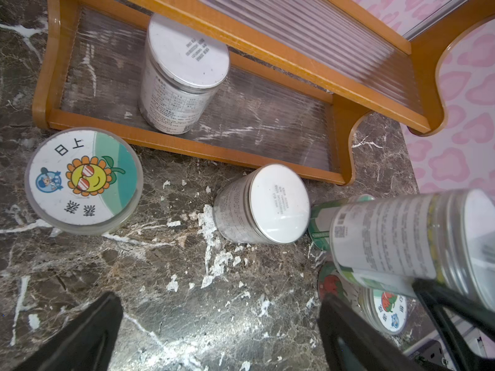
Q: Verify: TCP axis passes within 5 centimeters of the sunflower-lidded jar at (83,173). Yes or no?
A: no
Q: need to line the fingers up with the green-lidded jar at (325,210), which way, left or right? Tell me briefly.
A: Right, no doubt.
Q: is the gripper right of the white-lidded jar at (187,58)
Yes or no?
A: yes
Q: Is the white-lidded jar at (187,58) still farther away than 7 centimeters along the line the tool tip is pointing? Yes or no?
A: yes
Q: How far is the green-lidded jar at (325,210) in front of your fingers, counting only the gripper's forward direction? (Unit: cm) Answer in a sentence.
A: The green-lidded jar at (325,210) is 23 centimeters ahead.
